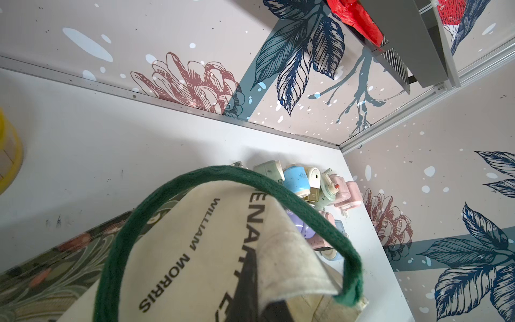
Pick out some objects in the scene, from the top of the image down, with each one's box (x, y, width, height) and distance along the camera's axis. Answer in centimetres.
1. red plastic bag: [327, 0, 56, 47]; 20.3 cm
2. pink jar: [334, 181, 29, 29]; 56.0 cm

